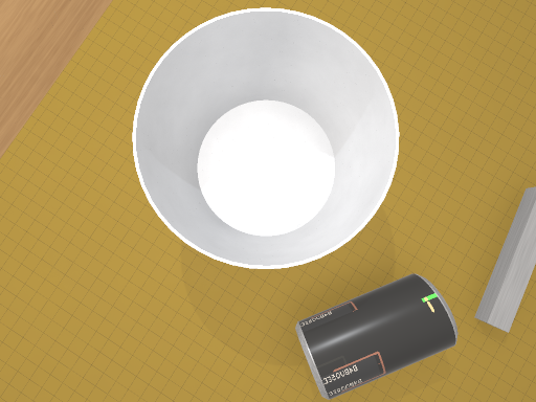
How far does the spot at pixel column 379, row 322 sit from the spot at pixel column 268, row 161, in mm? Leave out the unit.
176

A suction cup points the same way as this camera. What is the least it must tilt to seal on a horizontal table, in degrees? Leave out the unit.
5

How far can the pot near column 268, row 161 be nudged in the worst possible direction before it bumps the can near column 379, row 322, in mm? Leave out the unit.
65

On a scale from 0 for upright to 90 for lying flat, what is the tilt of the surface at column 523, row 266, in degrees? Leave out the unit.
90

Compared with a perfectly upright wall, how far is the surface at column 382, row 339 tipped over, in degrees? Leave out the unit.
81

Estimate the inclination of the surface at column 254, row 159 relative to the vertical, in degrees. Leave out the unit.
90

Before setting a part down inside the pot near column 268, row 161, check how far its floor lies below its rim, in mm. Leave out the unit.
116

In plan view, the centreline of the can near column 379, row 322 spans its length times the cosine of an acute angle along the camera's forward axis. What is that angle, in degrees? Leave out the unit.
65

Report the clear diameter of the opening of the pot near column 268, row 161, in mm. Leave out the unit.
171

